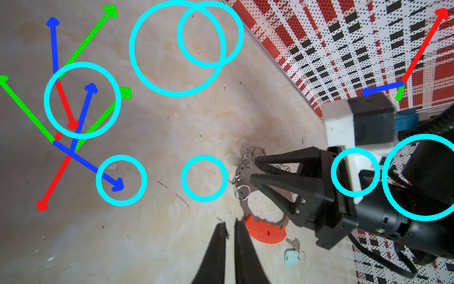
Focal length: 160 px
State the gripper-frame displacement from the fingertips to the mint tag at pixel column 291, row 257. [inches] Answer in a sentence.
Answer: Head 4.6in right, 9.1in down and 4.5in forward.
